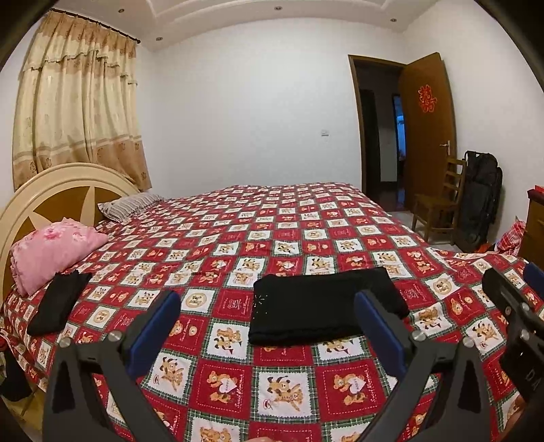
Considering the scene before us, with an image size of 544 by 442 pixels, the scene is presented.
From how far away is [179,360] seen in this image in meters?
0.29

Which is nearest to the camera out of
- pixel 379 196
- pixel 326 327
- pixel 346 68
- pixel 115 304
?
pixel 326 327

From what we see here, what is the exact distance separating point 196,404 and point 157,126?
2665mm

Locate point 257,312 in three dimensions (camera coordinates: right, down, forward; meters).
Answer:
(-0.015, 0.149, 0.368)

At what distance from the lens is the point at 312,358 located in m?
0.28

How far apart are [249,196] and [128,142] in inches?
56.71

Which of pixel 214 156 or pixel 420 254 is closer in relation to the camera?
pixel 420 254

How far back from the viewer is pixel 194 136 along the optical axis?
215.0 centimetres

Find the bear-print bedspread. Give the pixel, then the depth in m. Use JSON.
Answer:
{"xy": [272, 384], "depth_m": 0.248}

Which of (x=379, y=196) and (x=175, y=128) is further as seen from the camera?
(x=379, y=196)

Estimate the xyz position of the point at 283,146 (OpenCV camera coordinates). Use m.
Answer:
(0.202, -0.980, 2.229)

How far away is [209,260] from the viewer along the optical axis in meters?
0.62

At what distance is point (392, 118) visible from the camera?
3.24 metres

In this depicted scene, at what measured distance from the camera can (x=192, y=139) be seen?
85.16 inches

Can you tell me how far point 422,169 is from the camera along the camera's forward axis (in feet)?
6.37

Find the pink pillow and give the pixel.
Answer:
[54,252]

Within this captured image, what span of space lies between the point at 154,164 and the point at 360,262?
7.910 feet

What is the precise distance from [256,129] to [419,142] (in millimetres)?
2034

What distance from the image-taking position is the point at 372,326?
0.283 feet
